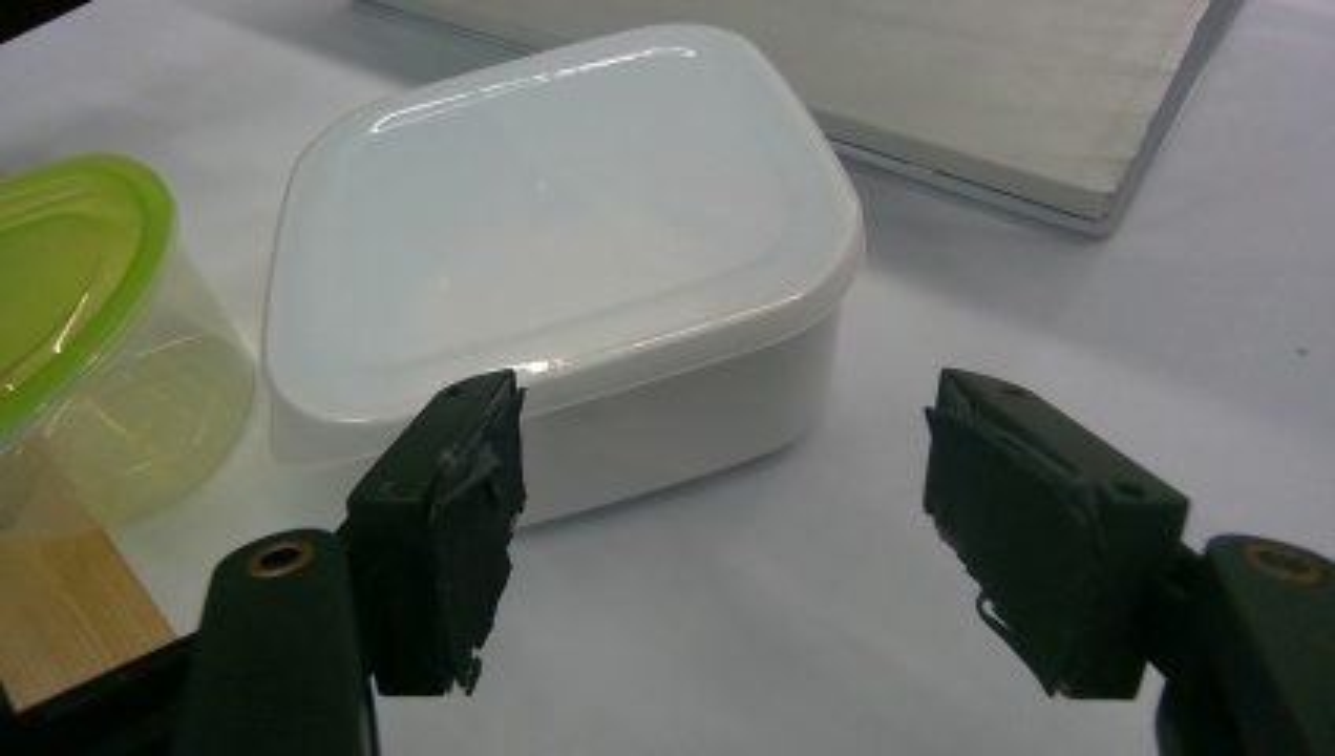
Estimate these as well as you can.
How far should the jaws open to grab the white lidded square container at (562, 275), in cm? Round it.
12 cm.
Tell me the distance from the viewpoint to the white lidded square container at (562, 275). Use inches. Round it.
5 in.
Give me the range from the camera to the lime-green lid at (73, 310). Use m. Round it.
0.16 m.
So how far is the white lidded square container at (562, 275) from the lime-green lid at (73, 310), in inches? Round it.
5 in.
